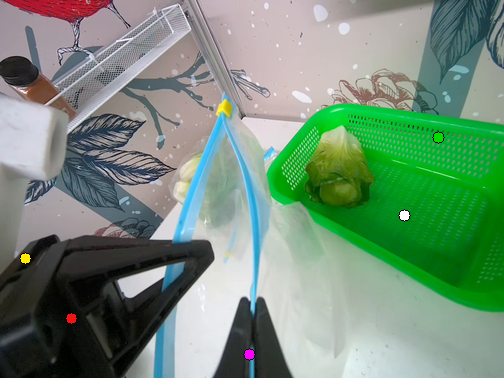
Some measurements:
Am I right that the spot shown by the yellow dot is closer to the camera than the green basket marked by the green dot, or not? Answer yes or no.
yes
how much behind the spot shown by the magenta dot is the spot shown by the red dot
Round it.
3 cm
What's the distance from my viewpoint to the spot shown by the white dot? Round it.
39 cm
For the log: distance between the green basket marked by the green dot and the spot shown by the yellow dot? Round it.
54 cm
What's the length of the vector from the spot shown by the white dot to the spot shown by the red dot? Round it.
46 cm
